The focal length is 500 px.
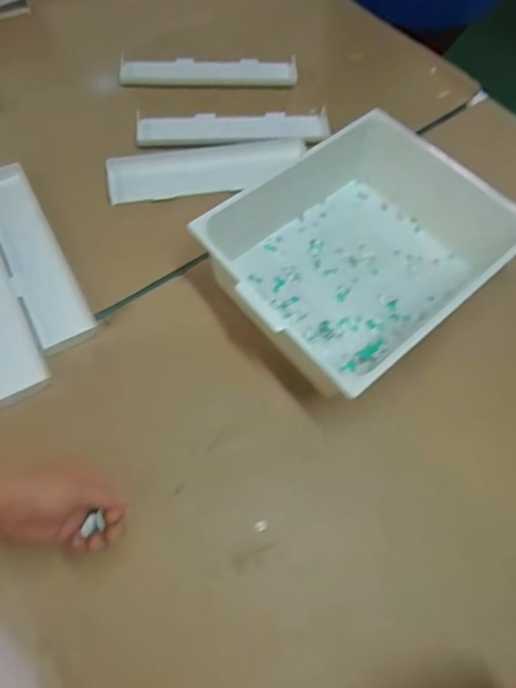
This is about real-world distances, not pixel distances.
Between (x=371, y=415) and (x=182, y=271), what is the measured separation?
1.047 ft

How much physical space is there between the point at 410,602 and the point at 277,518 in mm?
149

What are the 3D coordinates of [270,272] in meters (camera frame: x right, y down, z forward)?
(0.016, -0.109, 0.720)

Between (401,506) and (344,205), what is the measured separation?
44.2 centimetres

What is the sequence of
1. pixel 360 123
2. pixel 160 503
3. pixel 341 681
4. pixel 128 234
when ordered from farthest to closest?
pixel 128 234, pixel 360 123, pixel 160 503, pixel 341 681

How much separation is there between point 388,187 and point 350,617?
0.602 meters

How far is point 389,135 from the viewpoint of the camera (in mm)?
738

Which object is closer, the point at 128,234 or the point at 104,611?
the point at 104,611

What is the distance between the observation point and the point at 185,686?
51.2 cm

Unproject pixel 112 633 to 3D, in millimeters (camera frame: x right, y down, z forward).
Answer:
(-147, 281, 522)

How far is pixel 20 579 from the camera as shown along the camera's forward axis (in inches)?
20.41

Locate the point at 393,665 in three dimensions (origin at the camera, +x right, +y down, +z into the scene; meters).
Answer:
(0.123, 0.295, 0.527)

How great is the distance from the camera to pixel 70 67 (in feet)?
2.956

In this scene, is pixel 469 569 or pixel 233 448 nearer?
pixel 469 569

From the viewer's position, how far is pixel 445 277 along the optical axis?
0.740 metres

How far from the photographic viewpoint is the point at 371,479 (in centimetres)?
60.0

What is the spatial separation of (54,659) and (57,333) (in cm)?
37.2

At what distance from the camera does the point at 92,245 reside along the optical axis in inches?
30.94

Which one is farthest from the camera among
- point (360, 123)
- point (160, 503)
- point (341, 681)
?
point (360, 123)

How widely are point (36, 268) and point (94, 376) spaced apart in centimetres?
18.7

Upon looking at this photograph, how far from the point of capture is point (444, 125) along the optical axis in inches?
34.67

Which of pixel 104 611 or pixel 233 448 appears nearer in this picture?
pixel 104 611

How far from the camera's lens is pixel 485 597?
54.1 centimetres
